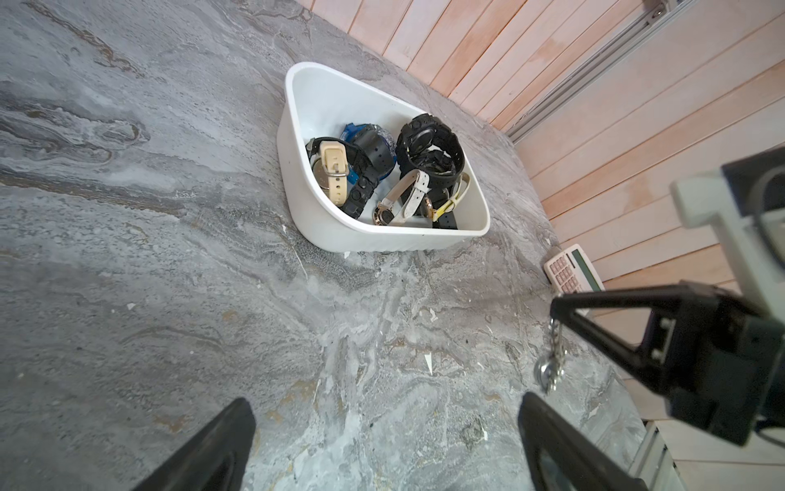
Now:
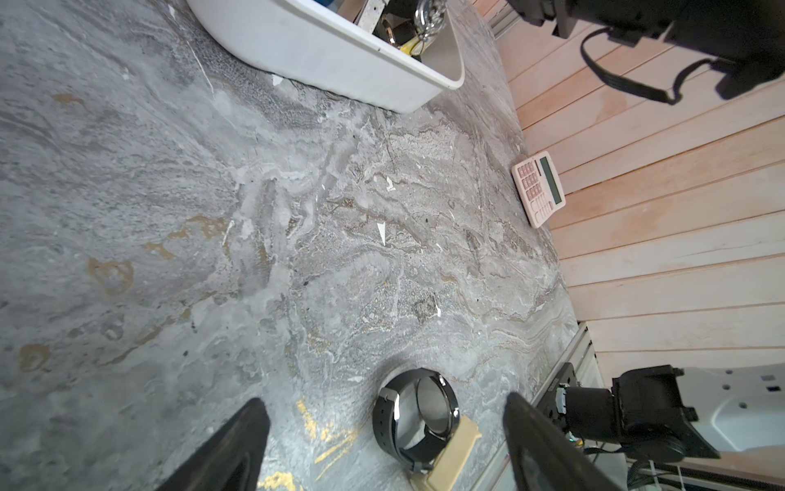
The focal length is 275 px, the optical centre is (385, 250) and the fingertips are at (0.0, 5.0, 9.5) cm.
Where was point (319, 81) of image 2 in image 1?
[377, 250]
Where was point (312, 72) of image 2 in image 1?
[372, 247]
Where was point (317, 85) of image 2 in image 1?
[375, 251]
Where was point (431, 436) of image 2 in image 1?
out of view
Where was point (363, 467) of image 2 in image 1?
out of view
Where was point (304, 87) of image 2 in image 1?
[365, 253]
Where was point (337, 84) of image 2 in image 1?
[389, 249]
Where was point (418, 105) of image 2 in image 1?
[452, 244]
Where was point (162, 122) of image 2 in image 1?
[278, 312]
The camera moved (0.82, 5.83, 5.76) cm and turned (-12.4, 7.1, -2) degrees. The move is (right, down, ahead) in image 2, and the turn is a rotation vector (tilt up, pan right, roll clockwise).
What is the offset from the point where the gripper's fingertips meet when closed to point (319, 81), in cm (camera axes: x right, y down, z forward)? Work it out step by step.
Same point in image 1: (377, 250)
Lens distortion: small, but non-square pixels can throw off triangulation
Estimated depth ≈ 20.6 cm
Right of the camera ≈ -4.9 cm
Down from the camera ≈ -11.9 cm
Offset = (right, down, depth) − fingertips = (-4.9, -11.9, 20.6) − (0.0, 5.0, 9.5) = (-4.9, -16.9, 11.1) cm
If I closed now, would that point be between the fingertips? no
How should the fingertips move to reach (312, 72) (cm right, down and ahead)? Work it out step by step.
Same point in image 1: (372, 247)
Lens distortion: small, but non-square pixels can throw off triangulation
Estimated depth ≈ 19.4 cm
Right of the camera ≈ -5.2 cm
Down from the camera ≈ -11.8 cm
Offset = (right, down, depth) − fingertips = (-5.2, -11.8, 19.4) − (0.0, 5.0, 9.5) = (-5.2, -16.8, 9.9) cm
If I closed now, would that point be between the fingertips? no
